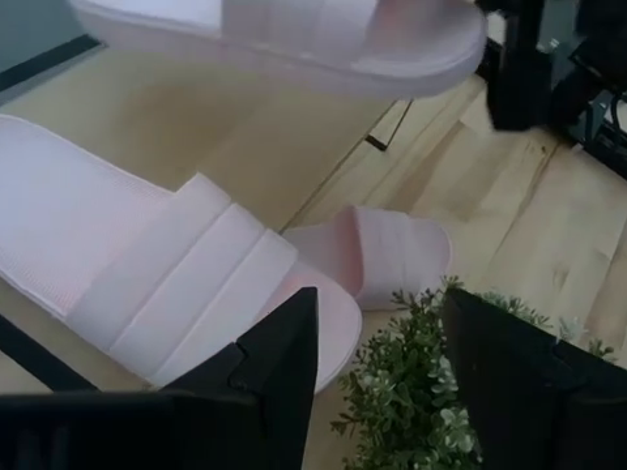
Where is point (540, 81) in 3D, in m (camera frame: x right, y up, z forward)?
(0.120, 0.081, 0.214)

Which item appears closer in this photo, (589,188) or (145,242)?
(145,242)

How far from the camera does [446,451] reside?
8.09 inches

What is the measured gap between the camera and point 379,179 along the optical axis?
0.51m

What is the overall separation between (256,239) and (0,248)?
12.5 centimetres

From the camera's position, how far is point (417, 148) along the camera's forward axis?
0.55m

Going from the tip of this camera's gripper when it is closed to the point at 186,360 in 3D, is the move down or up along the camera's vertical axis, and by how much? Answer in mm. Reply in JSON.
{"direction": "down", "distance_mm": 38}

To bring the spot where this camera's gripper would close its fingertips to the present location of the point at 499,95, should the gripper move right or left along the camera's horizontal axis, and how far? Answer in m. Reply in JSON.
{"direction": "right", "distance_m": 0.084}

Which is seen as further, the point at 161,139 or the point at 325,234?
the point at 325,234

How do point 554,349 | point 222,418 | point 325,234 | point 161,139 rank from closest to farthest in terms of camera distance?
point 222,418, point 554,349, point 161,139, point 325,234

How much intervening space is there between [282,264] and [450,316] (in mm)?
134

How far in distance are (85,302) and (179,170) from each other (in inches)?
4.79

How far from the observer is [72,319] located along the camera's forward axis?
7.94 inches

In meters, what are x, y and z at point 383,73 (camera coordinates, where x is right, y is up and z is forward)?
(0.036, 0.084, 0.217)

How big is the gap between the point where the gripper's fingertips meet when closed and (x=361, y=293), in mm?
287

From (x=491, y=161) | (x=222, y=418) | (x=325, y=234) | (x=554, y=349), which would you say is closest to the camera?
(x=222, y=418)

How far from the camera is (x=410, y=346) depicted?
274mm

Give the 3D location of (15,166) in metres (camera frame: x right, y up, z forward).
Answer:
(-0.158, 0.036, 0.235)

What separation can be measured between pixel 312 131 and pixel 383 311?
19.8 cm

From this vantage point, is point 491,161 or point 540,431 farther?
point 491,161

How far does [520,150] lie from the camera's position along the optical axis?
592 millimetres

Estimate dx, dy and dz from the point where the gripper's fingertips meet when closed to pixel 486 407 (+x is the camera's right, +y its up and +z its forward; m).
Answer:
(0.016, -0.014, -0.028)

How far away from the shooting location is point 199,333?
0.20 meters

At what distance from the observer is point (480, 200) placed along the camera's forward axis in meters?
0.53

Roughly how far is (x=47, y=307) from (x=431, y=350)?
7.93 inches

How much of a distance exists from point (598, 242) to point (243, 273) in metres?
0.54

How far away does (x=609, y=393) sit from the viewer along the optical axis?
54 mm
